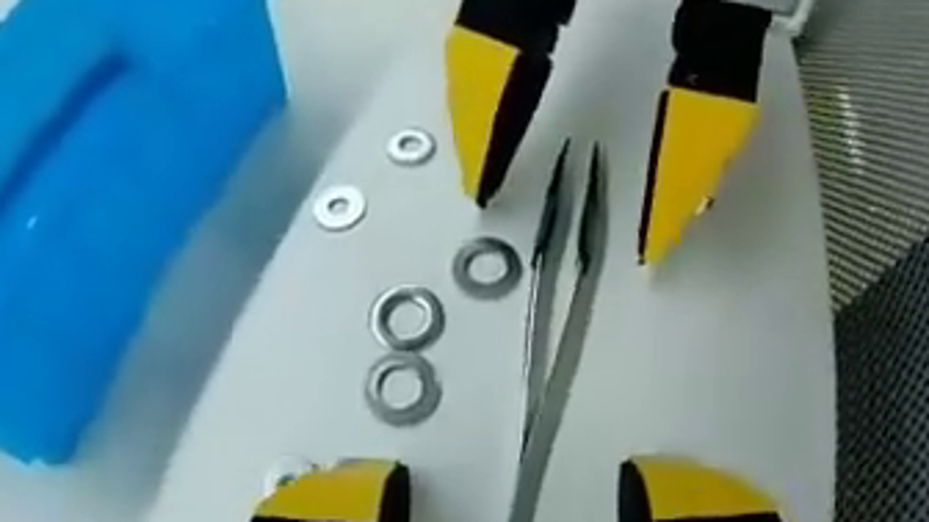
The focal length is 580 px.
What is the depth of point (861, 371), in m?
0.177
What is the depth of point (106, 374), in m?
0.129
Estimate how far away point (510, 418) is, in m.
0.133
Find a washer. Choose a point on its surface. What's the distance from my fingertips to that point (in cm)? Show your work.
Where the fingertips would meet: at (521, 473), depth ≈ 11.6 cm
Washer: at (407, 296), depth ≈ 15.3 cm
Forward = object depth - fingertip depth = 15.3 - 11.6 = 3.7 cm
Right of the fingertips ≈ -2.9 cm
Down from the fingertips ≈ -3.3 cm
Distance = sqrt(forward^2 + right^2 + down^2) = sqrt(3.7^2 + (-2.9)^2 + (-3.3)^2) = 5.7 cm
